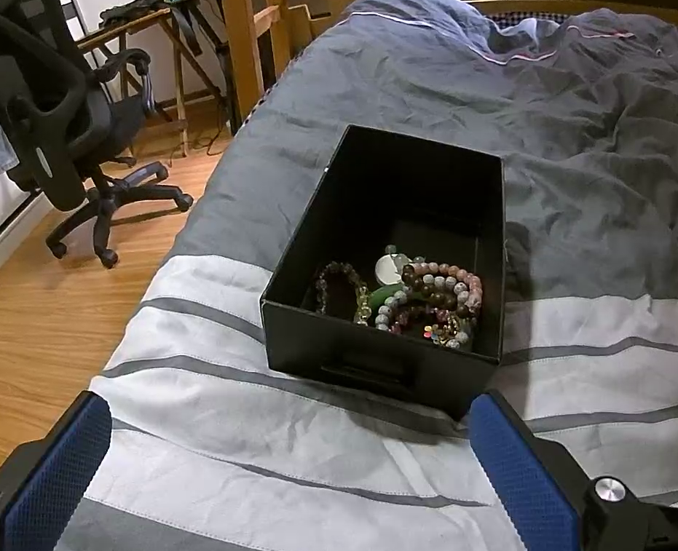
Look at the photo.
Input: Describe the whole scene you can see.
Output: An open black box holding several beaded bracelets sits on a bed with a grey and white striped cover. To the left, a black wheeled office chair stands on a wooden floor near a wooden stand or table. Two gripper fingers with blue pads reach in from the lower edges of the view.
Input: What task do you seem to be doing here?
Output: Handling bracelets in a box
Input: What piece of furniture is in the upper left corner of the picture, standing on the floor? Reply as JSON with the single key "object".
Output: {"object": "office chair"}
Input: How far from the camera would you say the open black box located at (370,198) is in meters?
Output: About 0.35m.
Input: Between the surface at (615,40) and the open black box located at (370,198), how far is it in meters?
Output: My estimate is 0.55m.
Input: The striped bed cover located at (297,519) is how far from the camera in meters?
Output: The striped bed cover located at (297,519) sits about 0.16m away.
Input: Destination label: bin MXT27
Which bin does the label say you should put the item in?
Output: Bin MXT27
